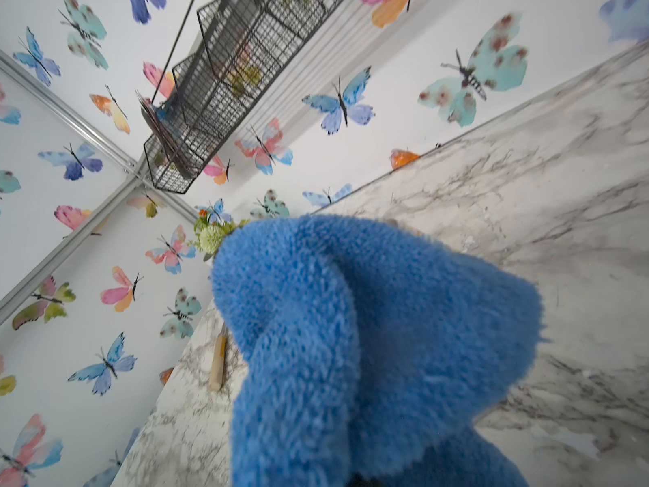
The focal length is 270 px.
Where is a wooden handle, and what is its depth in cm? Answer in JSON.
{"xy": [216, 371], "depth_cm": 53.1}
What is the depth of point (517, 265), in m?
0.26
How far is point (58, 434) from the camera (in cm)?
61.6
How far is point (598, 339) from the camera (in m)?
0.19
